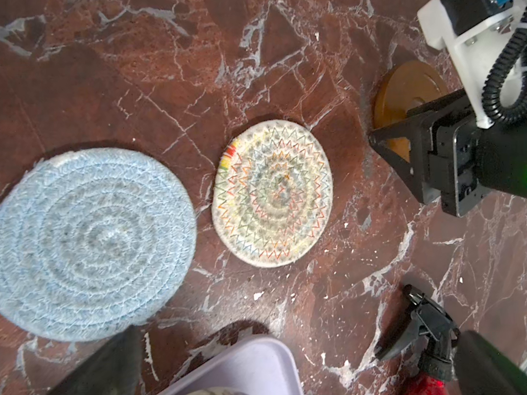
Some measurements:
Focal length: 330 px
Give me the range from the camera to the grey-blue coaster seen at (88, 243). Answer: 0.188 m
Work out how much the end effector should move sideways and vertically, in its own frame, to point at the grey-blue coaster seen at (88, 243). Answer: Left 0.118 m and down 0.035 m
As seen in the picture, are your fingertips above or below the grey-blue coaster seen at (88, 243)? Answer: Below
